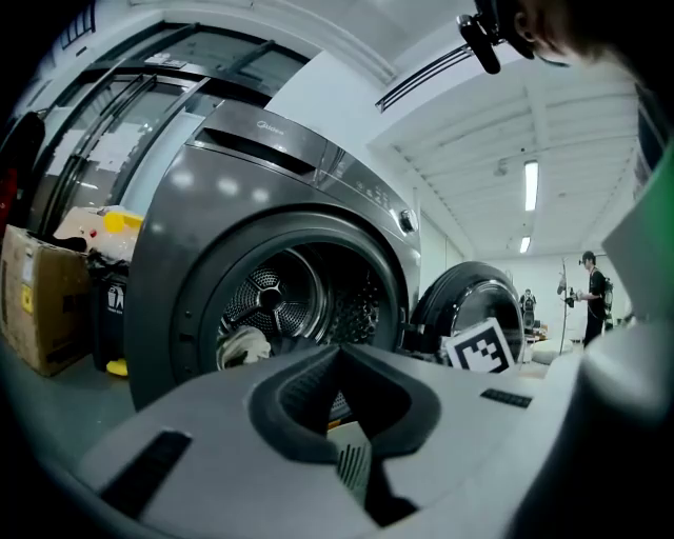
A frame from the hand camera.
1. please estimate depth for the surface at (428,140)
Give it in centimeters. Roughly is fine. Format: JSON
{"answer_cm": 157}
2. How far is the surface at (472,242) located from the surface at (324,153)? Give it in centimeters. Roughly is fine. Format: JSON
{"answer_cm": 558}
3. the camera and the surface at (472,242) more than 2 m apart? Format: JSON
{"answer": true}
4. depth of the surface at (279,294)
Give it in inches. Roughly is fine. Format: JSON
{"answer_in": 26}
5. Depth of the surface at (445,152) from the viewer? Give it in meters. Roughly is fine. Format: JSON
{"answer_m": 1.64}
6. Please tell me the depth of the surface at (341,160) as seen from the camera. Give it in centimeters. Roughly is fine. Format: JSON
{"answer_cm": 27}
